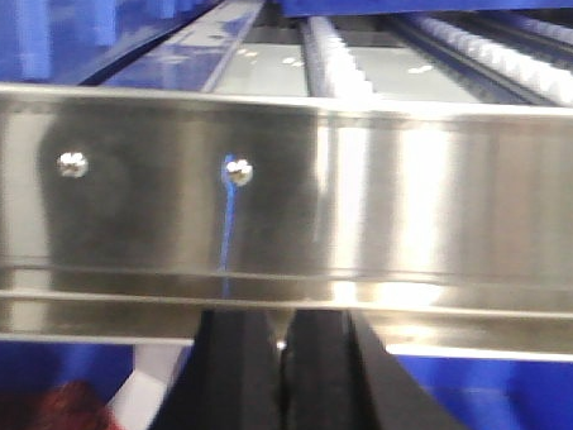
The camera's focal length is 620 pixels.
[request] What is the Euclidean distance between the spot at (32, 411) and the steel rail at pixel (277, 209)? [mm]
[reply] 718
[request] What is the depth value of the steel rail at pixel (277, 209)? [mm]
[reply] 216
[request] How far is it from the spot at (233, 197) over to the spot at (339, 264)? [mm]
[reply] 43
